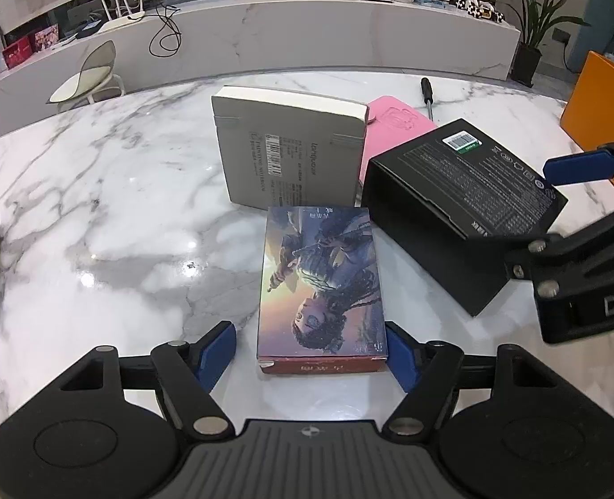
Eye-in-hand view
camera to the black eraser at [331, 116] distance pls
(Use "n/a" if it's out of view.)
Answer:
n/a
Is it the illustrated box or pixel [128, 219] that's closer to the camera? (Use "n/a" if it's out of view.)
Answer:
The illustrated box.
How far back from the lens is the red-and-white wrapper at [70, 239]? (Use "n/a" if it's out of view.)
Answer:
n/a
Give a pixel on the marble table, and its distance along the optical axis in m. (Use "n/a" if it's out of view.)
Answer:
[108, 220], 0.207 m
